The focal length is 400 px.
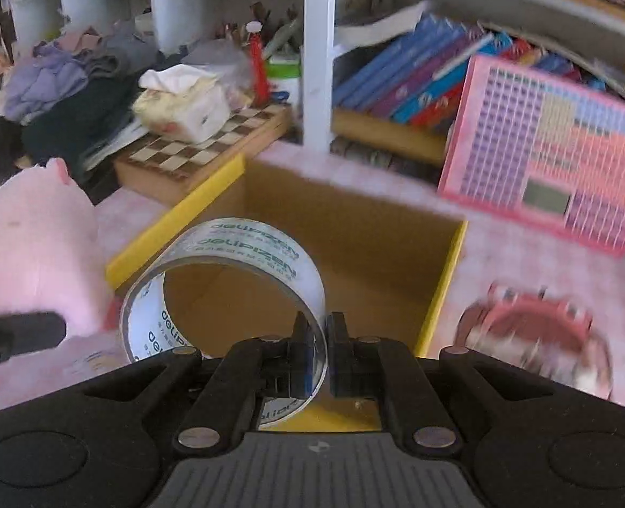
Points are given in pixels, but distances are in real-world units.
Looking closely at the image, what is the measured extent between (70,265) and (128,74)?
0.588 m

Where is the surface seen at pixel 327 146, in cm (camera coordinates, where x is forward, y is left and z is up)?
(64.3, -2.5, 17.5)

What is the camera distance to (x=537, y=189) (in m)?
0.491

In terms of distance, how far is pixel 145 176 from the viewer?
51.9 cm

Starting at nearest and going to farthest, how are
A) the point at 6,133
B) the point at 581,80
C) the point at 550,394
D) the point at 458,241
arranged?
the point at 550,394 → the point at 458,241 → the point at 581,80 → the point at 6,133

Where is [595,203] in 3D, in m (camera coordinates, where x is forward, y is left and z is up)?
(0.458, -0.395, 0.064)

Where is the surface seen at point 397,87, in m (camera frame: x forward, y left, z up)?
(0.596, -0.136, 0.264)

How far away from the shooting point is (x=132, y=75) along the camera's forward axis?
0.605 meters

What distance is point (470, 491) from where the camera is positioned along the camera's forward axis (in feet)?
0.150

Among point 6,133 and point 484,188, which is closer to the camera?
point 484,188

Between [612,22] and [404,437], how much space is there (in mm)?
629

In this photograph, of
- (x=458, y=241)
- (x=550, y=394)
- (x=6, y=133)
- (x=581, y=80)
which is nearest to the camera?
(x=550, y=394)

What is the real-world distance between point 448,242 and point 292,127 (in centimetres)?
43.8

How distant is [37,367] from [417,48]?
65.4 cm

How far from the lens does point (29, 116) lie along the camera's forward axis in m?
0.606

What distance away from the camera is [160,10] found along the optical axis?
689 millimetres

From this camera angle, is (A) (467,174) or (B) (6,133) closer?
(A) (467,174)

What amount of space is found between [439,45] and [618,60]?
13.32 inches

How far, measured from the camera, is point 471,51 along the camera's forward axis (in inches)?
19.55

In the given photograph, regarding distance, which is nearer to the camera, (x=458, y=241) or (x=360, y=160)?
(x=458, y=241)

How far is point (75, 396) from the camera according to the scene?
62mm

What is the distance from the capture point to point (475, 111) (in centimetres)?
49.6

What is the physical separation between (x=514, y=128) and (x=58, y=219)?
531 mm
